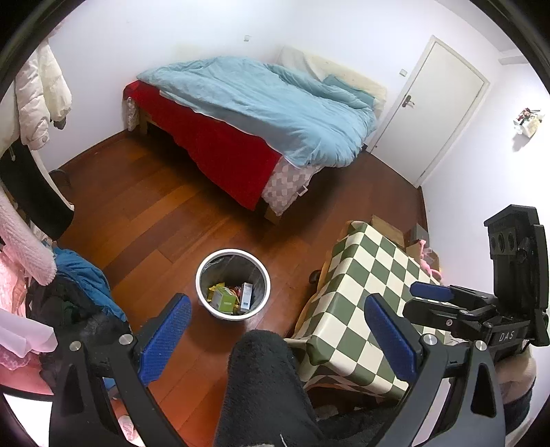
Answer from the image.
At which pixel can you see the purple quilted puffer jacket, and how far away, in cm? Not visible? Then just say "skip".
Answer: skip
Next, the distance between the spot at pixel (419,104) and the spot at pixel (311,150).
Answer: roughly 235 cm
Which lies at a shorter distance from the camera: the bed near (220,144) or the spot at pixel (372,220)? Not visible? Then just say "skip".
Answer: the bed near (220,144)
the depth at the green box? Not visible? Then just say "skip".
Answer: roughly 71 cm
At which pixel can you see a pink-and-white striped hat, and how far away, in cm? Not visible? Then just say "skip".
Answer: skip
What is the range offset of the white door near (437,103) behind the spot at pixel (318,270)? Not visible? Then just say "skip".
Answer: roughly 55 cm
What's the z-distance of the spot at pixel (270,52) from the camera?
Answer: roughly 202 cm
